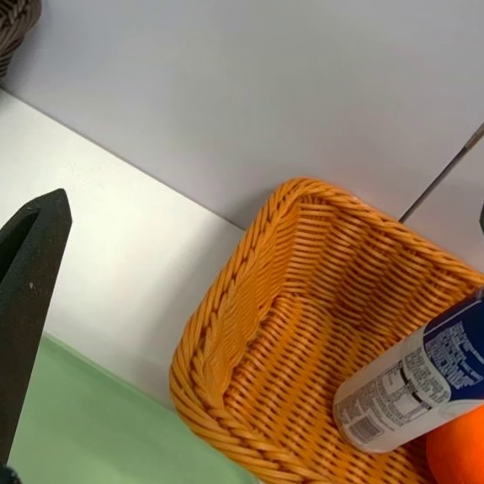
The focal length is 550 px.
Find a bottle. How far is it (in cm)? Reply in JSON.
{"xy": [460, 362], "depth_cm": 26.2}
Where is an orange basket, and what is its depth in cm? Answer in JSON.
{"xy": [332, 282], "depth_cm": 40.1}
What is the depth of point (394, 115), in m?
0.328
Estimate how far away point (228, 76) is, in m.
0.359
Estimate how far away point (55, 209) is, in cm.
10.8
